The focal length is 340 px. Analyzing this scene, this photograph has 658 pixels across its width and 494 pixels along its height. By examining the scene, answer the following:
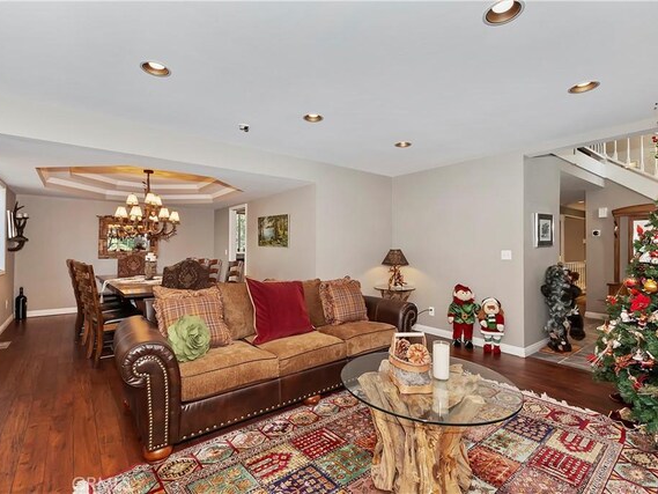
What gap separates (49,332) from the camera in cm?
501

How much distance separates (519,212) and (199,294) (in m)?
3.61

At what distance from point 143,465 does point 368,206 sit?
411 centimetres

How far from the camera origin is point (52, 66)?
7.47ft

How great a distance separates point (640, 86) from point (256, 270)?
5.47 meters

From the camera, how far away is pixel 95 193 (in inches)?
245

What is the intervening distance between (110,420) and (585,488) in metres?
3.07

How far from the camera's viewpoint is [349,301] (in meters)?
3.55

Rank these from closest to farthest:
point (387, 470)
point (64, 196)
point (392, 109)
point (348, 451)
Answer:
point (387, 470), point (348, 451), point (392, 109), point (64, 196)

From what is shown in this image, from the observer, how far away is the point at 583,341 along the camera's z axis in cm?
451

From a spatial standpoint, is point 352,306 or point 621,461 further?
point 352,306

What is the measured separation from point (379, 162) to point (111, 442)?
4.05 meters

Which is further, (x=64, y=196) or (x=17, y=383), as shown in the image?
(x=64, y=196)

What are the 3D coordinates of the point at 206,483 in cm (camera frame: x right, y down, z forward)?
(-67, 129, 186)

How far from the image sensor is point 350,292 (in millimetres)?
3622

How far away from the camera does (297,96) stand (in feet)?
8.88

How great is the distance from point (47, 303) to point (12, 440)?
5002 mm

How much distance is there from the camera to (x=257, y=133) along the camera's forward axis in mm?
3579

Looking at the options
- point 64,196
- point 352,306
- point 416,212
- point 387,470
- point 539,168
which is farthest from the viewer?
point 64,196

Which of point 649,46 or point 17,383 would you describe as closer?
point 649,46

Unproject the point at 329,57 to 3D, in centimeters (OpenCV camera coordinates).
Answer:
(0, -120, 214)

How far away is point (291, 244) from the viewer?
517 cm

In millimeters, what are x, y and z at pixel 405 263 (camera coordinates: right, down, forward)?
(1150, 243, 5064)
